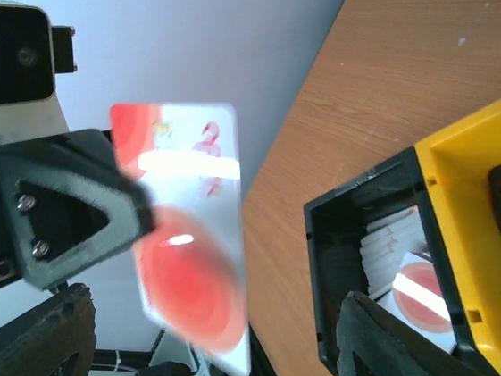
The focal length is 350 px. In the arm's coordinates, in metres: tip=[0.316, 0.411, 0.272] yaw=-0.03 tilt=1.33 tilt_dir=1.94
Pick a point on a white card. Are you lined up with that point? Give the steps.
White card: pixel (193, 238)
Where the gripper would land if it went straight down: (222, 301)
Offset right in the image: about 0.000 m
Offset up in the image: about 0.017 m
Image right, in the arm's axes = (cos(yaw), sin(yaw)) = (cos(-0.03), sin(-0.03)) = (1.000, -0.030)
Image up, in the arm's axes = (-sin(yaw), cos(yaw)) = (0.030, 1.000)
Move = offset right * image right + offset up * image up = 0.000 * (1.000, -0.030) + 0.017 * (0.030, 1.000) = (0.001, 0.017) m
New position = tip + move = (0.316, 0.411) + (0.001, 0.017) = (0.317, 0.428) m
Distance to move = sqrt(0.001^2 + 0.017^2) = 0.017 m
Lined up (within 0.02 m)? 0.017 < 0.02, so yes
